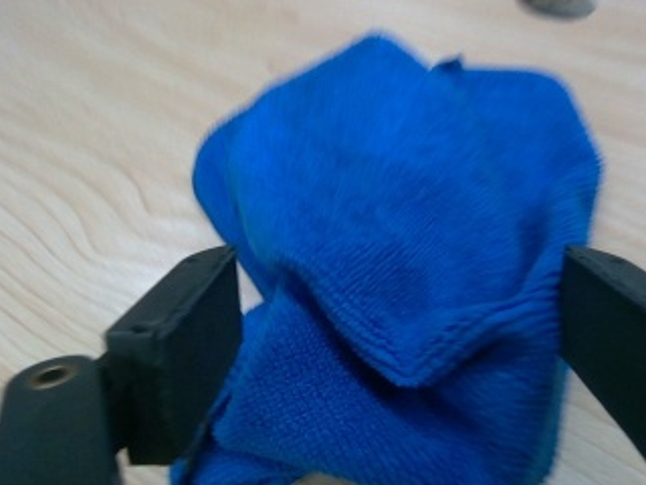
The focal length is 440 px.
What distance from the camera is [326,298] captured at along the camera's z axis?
4.07 inches

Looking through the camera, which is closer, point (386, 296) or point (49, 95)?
point (386, 296)

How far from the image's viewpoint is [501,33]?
0.835ft

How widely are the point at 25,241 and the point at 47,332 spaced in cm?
4.6

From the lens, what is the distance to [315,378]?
0.10 metres

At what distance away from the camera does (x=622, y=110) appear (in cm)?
21.0

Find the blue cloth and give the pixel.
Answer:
[408, 213]

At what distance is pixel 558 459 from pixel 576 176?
0.11m

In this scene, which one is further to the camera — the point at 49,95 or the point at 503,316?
the point at 49,95

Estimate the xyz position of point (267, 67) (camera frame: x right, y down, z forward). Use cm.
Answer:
(-3.0, -9.7, 24.6)

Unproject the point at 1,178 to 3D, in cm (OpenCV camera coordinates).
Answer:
(-14.3, -2.8, 20.8)

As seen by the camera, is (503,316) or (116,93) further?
(116,93)

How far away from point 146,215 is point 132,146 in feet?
0.15

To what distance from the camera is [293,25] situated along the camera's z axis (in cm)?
27.0

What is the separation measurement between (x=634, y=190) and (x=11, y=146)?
28.7 centimetres

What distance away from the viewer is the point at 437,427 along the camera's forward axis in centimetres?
9.4

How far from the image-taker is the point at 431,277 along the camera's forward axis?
0.12 m

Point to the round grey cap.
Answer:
[560,7]

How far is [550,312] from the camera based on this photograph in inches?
3.59
